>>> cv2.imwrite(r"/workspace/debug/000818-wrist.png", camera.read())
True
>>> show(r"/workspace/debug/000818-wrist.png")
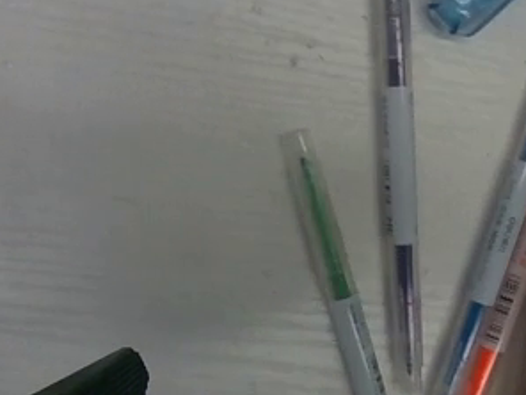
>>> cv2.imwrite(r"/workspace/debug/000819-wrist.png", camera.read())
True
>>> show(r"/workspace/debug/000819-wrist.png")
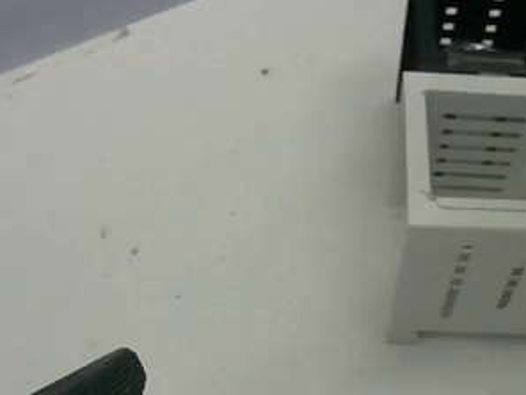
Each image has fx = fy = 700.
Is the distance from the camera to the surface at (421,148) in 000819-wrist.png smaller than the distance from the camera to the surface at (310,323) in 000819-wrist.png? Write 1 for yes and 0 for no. 1
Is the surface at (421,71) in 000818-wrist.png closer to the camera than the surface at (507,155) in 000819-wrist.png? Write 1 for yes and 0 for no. 1
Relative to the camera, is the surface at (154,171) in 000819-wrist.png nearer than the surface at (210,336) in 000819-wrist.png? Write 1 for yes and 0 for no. 0
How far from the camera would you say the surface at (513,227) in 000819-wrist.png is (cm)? 32.3 cm.
